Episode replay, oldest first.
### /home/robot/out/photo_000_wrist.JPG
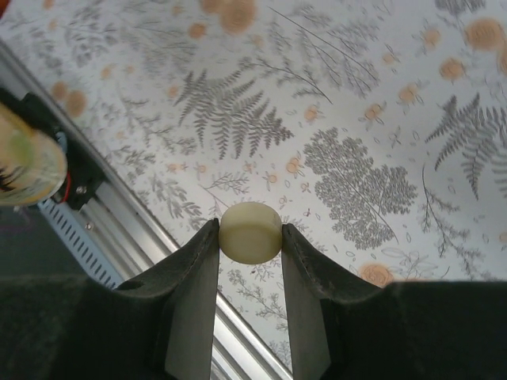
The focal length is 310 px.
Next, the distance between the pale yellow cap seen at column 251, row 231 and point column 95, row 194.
36.9 cm
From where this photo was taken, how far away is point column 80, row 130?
44.6 cm
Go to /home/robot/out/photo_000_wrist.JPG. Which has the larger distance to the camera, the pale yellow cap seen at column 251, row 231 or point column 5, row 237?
point column 5, row 237
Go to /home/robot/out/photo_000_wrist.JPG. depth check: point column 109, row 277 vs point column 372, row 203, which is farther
point column 109, row 277
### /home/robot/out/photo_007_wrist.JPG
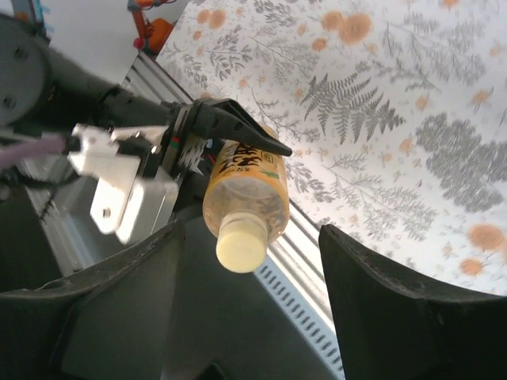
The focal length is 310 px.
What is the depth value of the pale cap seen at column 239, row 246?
17.9 cm
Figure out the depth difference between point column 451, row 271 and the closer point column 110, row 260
27.5 cm
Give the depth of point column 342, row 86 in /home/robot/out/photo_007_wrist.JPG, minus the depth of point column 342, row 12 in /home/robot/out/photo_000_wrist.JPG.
13.5 cm
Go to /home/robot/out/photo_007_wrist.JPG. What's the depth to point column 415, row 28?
41.4 cm
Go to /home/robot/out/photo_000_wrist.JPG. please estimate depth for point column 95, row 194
43.1 cm
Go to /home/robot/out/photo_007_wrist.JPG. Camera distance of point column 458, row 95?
38.1 cm
